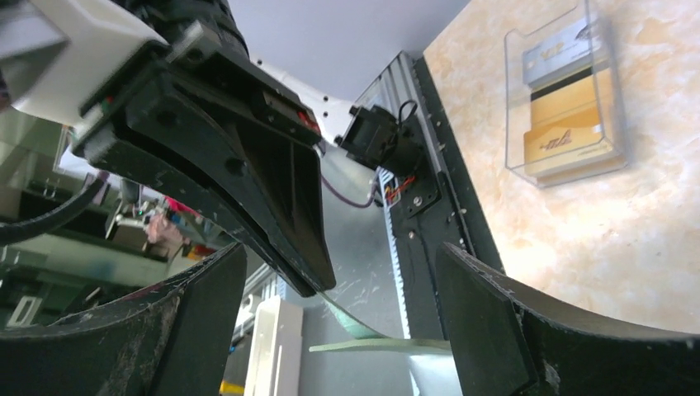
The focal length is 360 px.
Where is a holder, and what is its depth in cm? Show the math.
Position in the image: (565, 121)
Edges: (507, 102), (618, 85)
Size in pixels = √((618 - 507)² + (102 - 85)²) = 112 px
True size ≈ 12.6 cm
Distance from the camera = focal length · true size / size in pixels = 360 · 12.6 / 112 = 40.5 cm
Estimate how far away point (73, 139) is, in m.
0.145
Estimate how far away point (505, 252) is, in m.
0.416
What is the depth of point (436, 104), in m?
0.639
